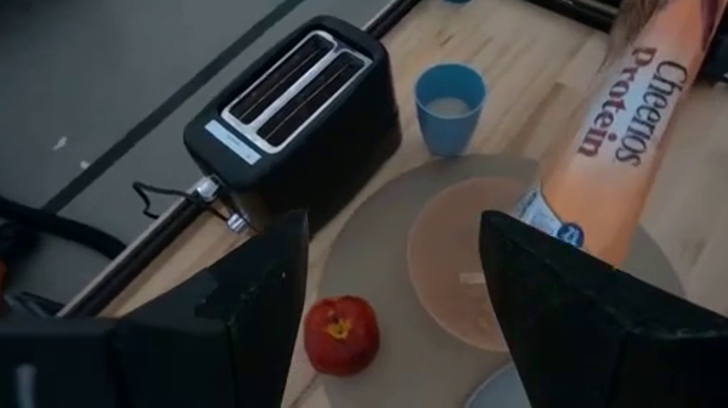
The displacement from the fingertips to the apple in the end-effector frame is 1.0 in to the left, 9.0 in down and 9.6 in forward.
